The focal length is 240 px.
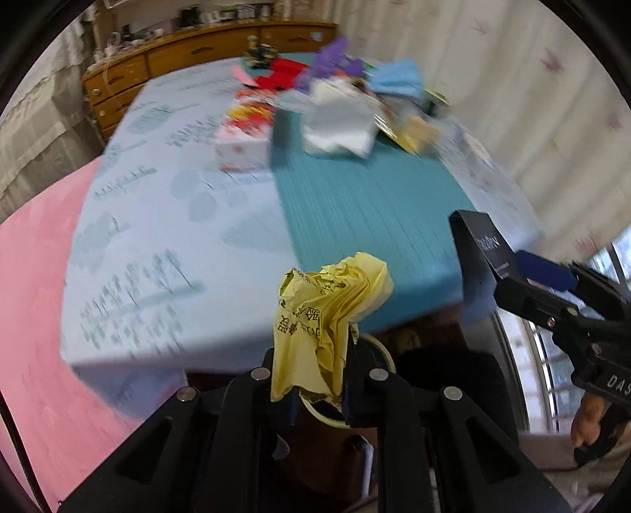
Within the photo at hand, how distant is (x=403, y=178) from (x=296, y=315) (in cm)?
22.7

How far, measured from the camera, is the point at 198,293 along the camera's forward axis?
0.165 m

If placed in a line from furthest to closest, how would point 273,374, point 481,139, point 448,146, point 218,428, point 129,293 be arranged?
point 481,139
point 448,146
point 129,293
point 273,374
point 218,428

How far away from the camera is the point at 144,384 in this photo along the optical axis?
193 millimetres

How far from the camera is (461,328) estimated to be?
0.793 m

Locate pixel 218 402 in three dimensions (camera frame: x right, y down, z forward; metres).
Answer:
(-0.032, 0.045, 0.067)

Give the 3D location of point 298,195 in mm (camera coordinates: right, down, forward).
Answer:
(-14, -66, 217)

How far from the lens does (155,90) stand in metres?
0.334

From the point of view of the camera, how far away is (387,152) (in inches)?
10.57

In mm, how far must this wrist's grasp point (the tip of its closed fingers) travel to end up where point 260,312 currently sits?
51

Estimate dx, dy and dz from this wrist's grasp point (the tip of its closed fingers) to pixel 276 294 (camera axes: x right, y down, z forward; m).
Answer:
(-0.027, -0.015, 0.041)

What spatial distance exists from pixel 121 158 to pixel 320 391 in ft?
1.175

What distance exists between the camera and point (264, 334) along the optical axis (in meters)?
0.166

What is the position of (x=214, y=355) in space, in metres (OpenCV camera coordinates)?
(-0.075, 0.066, 0.163)

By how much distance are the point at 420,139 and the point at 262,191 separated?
0.672 ft

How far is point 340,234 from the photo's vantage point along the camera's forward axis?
0.202 metres

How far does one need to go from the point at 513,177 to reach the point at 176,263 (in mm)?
598

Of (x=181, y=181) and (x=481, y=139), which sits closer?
(x=181, y=181)

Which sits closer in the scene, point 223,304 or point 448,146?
point 223,304

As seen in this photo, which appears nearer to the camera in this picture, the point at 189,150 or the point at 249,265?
the point at 249,265

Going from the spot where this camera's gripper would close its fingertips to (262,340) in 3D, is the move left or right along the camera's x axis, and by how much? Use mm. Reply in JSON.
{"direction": "left", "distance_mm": 38}

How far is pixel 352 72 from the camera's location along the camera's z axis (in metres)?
0.298

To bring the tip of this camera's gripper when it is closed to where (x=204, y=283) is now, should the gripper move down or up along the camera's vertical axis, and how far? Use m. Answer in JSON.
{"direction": "up", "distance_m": 0.022}

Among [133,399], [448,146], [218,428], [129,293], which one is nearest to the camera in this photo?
[218,428]

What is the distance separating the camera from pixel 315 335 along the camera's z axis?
8.4 centimetres

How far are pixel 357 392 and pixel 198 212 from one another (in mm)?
195

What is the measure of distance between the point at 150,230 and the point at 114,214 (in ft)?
0.210
